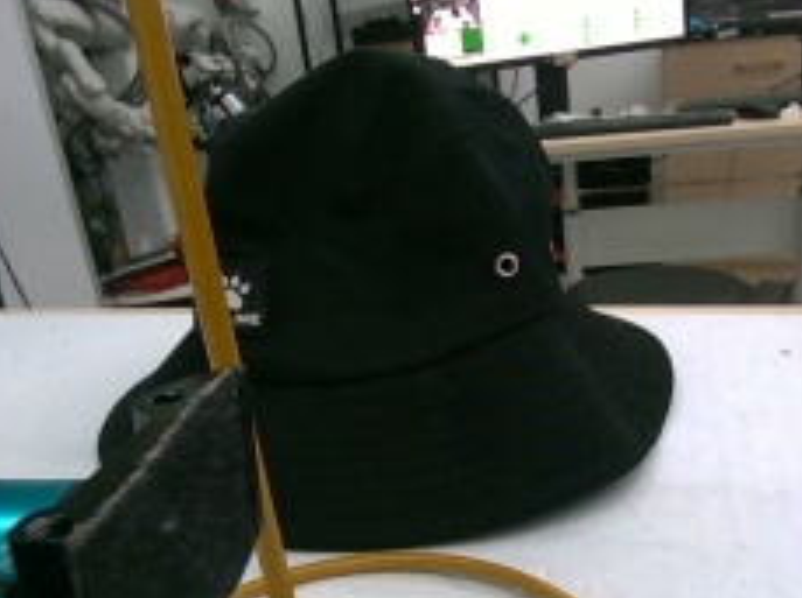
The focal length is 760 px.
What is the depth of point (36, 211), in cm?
199.1
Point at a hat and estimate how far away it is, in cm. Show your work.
Location: (460, 400)
Endpoints: (376, 49), (496, 527)
Apparent size = √((496 - 376)² + (527 - 49)²) = 493 px
Real size ≈ 18.2 cm
Distance from the camera = focal length × real size / apparent size = 760 × 18.2 / 493 = 28.1 cm
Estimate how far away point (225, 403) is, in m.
0.09
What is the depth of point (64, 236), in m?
2.08
